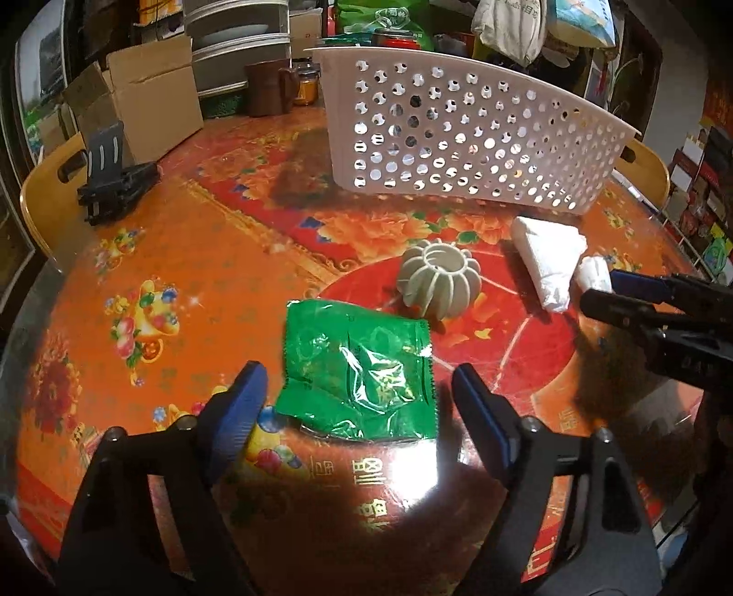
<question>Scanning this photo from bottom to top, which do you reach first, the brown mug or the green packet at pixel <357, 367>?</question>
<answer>the green packet</answer>
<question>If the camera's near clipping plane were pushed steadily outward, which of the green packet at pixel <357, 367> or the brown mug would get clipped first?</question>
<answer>the green packet</answer>
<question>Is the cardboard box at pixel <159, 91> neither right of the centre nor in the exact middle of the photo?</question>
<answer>yes</answer>
